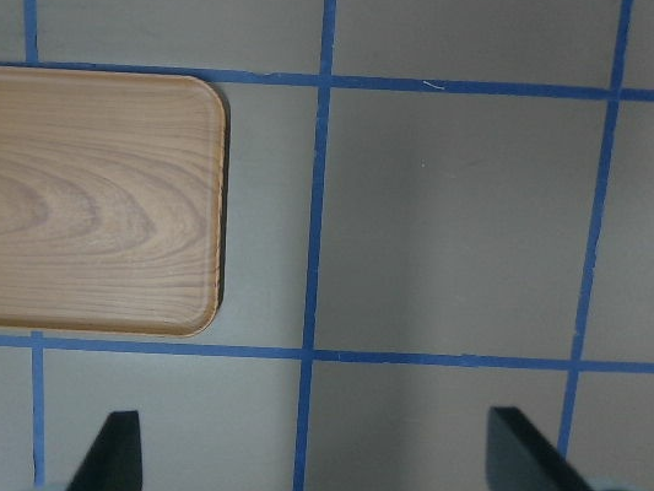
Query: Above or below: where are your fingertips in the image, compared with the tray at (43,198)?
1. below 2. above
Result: 1
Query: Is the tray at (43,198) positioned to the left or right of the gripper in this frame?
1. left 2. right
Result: 1
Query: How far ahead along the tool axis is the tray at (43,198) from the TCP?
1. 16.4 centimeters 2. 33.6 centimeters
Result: 2
